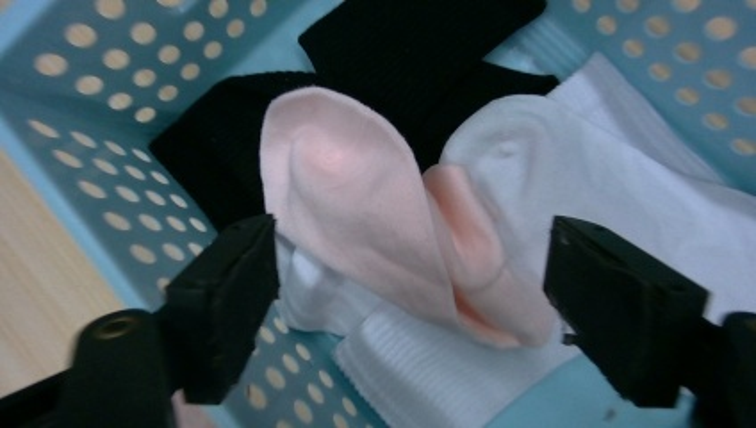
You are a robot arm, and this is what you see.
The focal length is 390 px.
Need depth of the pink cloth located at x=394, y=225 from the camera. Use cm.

It's about 13.5 cm away.

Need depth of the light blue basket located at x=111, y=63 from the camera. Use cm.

It's about 15.4 cm away.

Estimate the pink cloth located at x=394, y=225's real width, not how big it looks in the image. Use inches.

2.2 in wide.

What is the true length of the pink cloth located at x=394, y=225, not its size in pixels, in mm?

I make the pink cloth located at x=394, y=225 about 139 mm.

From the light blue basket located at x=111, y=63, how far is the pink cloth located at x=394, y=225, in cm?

Best guess: 13.1 cm.

